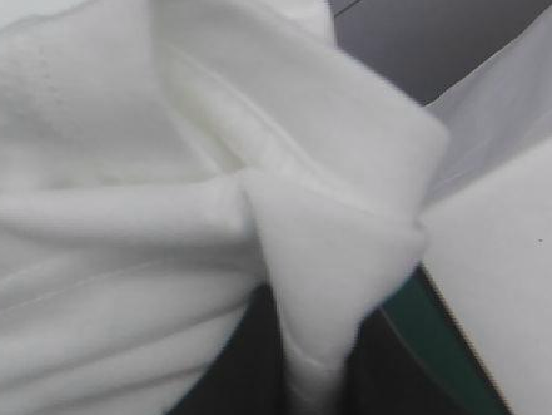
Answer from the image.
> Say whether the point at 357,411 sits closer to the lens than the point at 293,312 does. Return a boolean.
True
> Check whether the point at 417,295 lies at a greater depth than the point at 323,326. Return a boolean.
True
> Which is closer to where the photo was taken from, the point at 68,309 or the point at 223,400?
The point at 223,400.
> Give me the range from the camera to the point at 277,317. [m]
0.104 m.
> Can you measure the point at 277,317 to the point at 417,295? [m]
0.090 m.
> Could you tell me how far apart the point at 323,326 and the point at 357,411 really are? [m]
0.020 m.
